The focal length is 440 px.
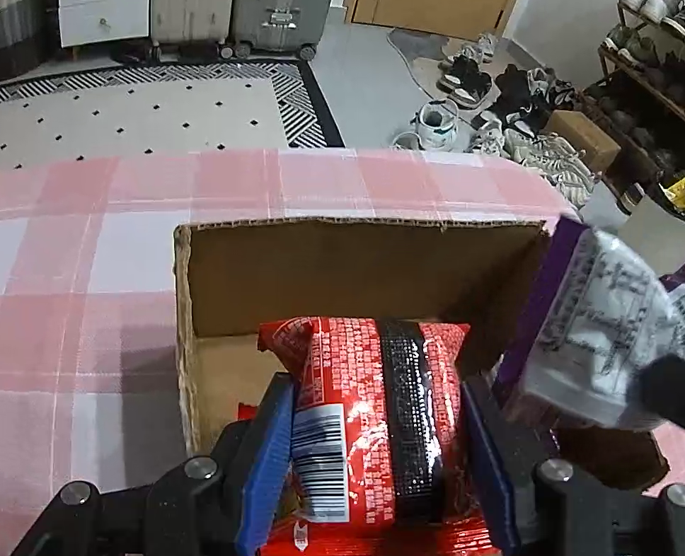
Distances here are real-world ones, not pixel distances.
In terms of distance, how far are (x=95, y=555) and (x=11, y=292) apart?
0.291 m

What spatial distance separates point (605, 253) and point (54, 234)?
1.196 feet

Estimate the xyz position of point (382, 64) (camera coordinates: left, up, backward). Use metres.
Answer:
(-0.155, 0.905, -1.691)

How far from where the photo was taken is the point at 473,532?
0.092 m

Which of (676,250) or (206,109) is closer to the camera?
(676,250)

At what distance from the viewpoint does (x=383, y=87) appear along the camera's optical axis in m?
1.543

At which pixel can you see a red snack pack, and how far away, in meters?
[383, 387], 0.106 meters

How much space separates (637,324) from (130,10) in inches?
68.01

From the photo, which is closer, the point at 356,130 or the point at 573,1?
the point at 356,130

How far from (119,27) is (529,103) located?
62.93 inches

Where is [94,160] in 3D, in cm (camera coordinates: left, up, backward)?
(24.0, 11.0, -36.1)

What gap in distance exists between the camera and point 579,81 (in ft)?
5.818

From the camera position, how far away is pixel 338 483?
0.309ft

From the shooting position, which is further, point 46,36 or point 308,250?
point 46,36

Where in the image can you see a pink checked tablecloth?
[2, 290]

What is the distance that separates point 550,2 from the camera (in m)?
1.822

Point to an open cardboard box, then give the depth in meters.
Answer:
(362, 261), 0.233 meters

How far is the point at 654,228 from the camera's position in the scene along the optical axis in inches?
39.44

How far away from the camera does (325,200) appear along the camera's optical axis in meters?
0.393

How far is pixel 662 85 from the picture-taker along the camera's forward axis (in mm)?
1174
